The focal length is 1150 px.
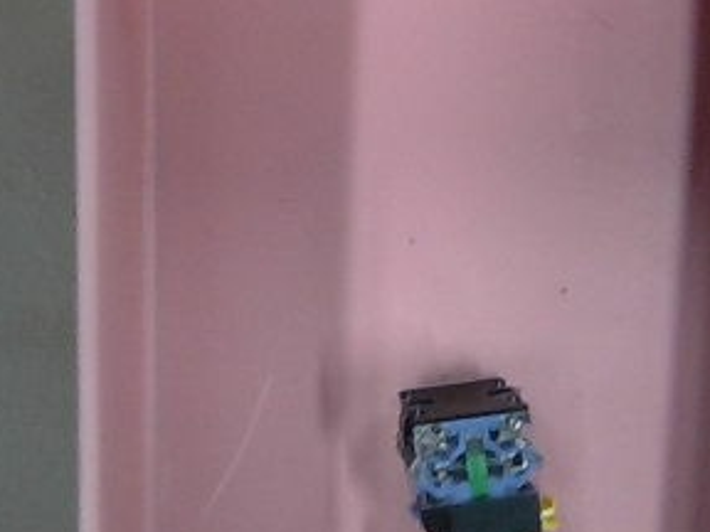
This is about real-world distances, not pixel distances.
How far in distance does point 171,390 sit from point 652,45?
17.0 centimetres

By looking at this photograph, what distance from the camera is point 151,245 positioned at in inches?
12.59

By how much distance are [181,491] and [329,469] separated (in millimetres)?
44

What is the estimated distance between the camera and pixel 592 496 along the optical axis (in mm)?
359

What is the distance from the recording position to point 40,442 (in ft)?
1.093

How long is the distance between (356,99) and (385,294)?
57 mm

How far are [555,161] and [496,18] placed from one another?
4.5 cm

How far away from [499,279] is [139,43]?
0.407 ft

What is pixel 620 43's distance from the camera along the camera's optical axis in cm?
33.0

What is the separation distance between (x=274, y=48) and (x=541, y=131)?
0.264 feet

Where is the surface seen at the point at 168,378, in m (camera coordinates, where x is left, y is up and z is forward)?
(0.054, -0.032, 0.330)

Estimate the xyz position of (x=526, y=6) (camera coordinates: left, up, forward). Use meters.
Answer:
(-0.048, 0.073, 0.324)

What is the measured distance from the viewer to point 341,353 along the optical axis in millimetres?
336

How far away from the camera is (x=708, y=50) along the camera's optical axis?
334 mm

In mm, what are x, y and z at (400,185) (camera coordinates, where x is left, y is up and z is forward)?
(-13, 23, 329)

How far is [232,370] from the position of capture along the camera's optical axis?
13.06 inches

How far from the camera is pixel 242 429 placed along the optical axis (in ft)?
1.102

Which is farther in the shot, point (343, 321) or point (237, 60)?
point (343, 321)

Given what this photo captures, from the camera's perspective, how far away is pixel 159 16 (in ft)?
1.009
